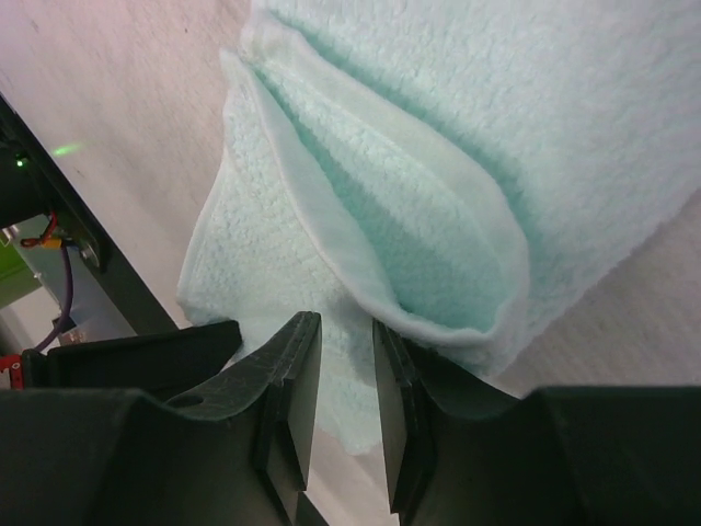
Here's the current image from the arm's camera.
What is the depth value of the spot at [461, 336]?
(A) 6 cm
(B) 11 cm
(C) 20 cm
(D) 38 cm
=> (B) 11 cm
Depth to the spot at [495, 135], please.
(A) 2 cm
(B) 5 cm
(C) 1 cm
(D) 10 cm
=> (D) 10 cm
How far back from the lens is the spot at [353, 230]?
(A) 8 cm
(B) 14 cm
(C) 5 cm
=> (B) 14 cm
Give me the difference in range between the spot at [147, 260] and the spot at [665, 158], the first being farther.
(A) 14 cm
(B) 23 cm
=> (B) 23 cm
